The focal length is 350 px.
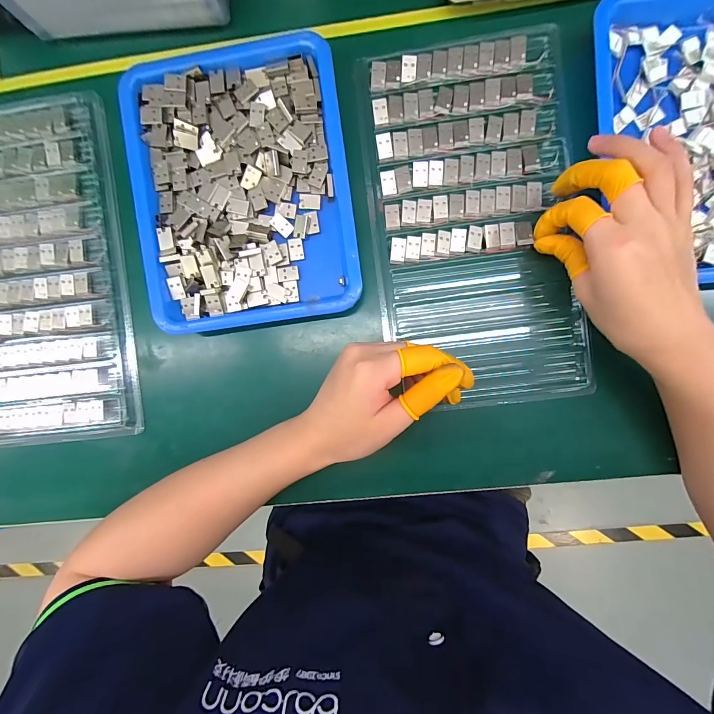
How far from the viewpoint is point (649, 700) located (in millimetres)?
187

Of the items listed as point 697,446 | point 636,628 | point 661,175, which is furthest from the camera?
point 636,628

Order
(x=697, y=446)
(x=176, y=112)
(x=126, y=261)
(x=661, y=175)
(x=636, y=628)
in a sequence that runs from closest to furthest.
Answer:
1. (x=661, y=175)
2. (x=697, y=446)
3. (x=176, y=112)
4. (x=126, y=261)
5. (x=636, y=628)

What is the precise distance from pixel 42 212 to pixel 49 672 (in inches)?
13.43

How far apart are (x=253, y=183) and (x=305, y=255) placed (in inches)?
2.84

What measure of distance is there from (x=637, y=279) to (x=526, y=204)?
107 millimetres

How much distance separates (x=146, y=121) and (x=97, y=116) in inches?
2.70

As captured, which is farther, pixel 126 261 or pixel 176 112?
pixel 126 261

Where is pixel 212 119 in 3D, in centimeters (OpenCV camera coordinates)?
(-11.5, -19.1, 29.2)

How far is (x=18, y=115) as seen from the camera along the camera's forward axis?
31.6 cm

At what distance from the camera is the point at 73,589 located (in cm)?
24.7

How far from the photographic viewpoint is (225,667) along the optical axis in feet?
0.688

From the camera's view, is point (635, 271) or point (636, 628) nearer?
point (635, 271)

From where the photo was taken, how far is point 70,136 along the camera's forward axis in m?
0.315

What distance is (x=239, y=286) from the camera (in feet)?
0.961

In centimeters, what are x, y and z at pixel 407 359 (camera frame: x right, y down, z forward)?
(3.2, 0.2, 21.8)

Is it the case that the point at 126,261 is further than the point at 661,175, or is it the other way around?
the point at 126,261

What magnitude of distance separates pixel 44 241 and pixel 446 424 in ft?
1.264

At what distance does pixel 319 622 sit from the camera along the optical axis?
9.78 inches

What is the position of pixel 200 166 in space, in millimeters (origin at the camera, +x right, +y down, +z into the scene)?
(-128, -156, 298)

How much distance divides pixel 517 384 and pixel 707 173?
21.2 centimetres

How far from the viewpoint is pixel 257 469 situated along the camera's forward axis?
26.2 centimetres

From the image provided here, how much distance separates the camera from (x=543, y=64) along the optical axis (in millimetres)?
281
